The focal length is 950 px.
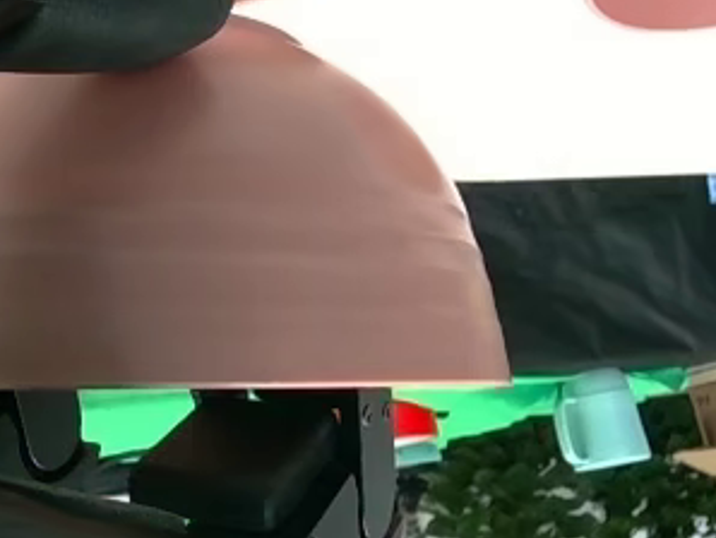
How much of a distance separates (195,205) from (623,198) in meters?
0.861

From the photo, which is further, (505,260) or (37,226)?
(505,260)

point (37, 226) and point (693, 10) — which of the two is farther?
point (693, 10)

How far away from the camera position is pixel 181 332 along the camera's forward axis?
102mm

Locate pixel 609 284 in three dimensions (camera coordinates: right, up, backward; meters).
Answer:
(0.233, -0.016, -0.910)

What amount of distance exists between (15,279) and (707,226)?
93.9 centimetres

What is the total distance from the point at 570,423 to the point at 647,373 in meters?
0.128

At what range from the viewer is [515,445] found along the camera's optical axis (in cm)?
372.6

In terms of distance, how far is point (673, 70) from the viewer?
52.4 cm

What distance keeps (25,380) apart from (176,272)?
0.79 inches

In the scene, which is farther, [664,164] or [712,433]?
[712,433]

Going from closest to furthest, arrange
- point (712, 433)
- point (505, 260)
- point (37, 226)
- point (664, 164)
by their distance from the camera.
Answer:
point (37, 226)
point (664, 164)
point (505, 260)
point (712, 433)

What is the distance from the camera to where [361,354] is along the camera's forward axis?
11.3 cm

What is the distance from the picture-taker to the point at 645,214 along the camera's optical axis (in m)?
0.933

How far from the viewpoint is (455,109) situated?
52.0 cm

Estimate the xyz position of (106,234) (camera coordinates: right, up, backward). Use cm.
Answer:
(-2.8, 0.4, -10.4)

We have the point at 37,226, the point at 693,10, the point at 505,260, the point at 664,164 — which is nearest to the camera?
the point at 37,226

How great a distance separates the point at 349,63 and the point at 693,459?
1.690 m

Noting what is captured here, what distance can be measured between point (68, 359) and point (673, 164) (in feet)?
2.052

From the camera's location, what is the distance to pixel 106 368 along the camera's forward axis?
0.327 ft

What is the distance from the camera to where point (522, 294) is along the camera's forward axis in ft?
2.867

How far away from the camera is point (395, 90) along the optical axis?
48.3 cm

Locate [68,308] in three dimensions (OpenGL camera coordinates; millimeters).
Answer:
(-31, -4, -101)
